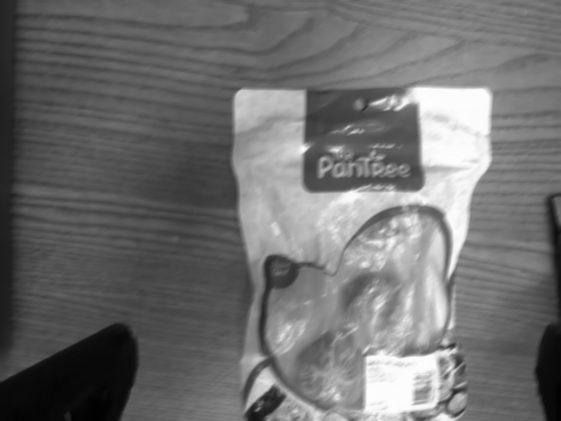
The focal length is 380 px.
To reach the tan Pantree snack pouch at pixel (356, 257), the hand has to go right.
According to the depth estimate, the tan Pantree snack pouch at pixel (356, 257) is 225 mm from the camera.
